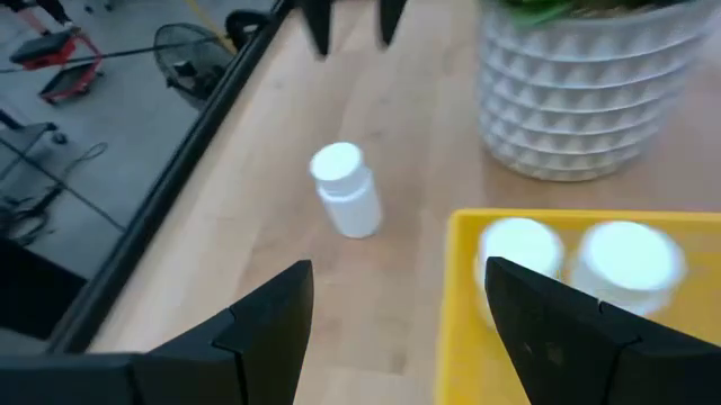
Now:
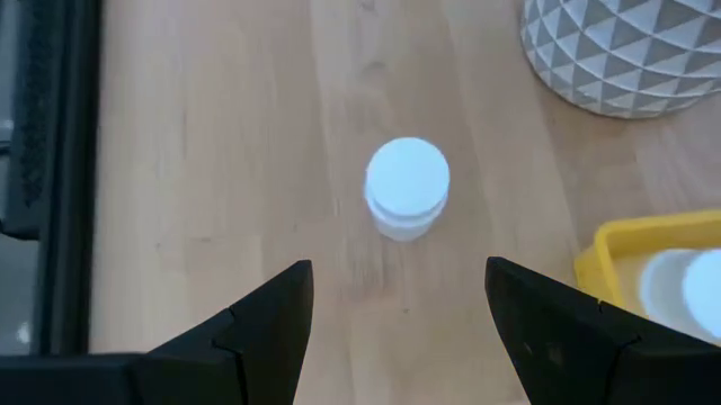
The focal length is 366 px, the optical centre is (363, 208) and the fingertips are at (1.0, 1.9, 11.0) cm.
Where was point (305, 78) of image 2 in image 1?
[329, 137]
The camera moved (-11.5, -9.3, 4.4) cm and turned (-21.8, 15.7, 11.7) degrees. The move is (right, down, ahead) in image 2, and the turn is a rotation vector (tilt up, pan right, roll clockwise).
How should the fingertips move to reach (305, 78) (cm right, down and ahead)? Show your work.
Same point in image 1: (329, 137)
Lens distortion: small
With the camera's turn undone = (329, 137) rotated by (21.8, -15.7, -11.7) degrees = (172, -17)
Parallax in x = 172 - 305 = -133 px
Pixels from centre = 172 - 363 = -191 px
Depth = (focal length * move right - pixels from centre * move ahead) / parallax = (366 * (-11.5) - (-191) * 4.4) / (-133) = (-4209 - (-840.4)) / (-133) = -3368.6 / (-133) = 25.3 cm
Right of the camera = (x - centre x) * depth / focal length = (305 - 363) * 25.3 / 366 = -4.0 cm
Down from the camera = (y - centre y) * depth / focal length = (78 - 208) * 25.3 / 366 = -9.0 cm
Offset = (right, down, depth) - fingertips = (-4.0, -9.0, 25.3) - (1.0, 1.9, 11.0) = (-5.0, -10.9, 14.3) cm
Between the fingers? no
